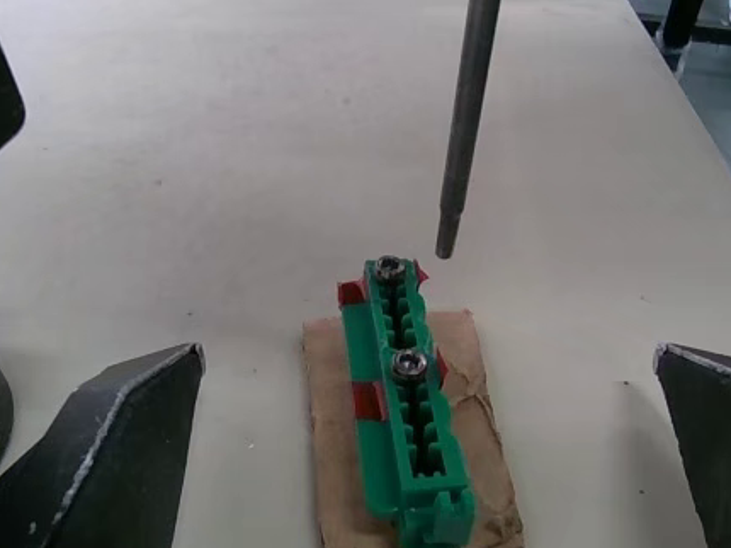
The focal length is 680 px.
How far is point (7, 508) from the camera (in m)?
0.06
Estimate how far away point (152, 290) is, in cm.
13.1
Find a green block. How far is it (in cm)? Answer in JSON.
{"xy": [415, 472], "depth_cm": 8.9}
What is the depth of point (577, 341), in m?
0.12
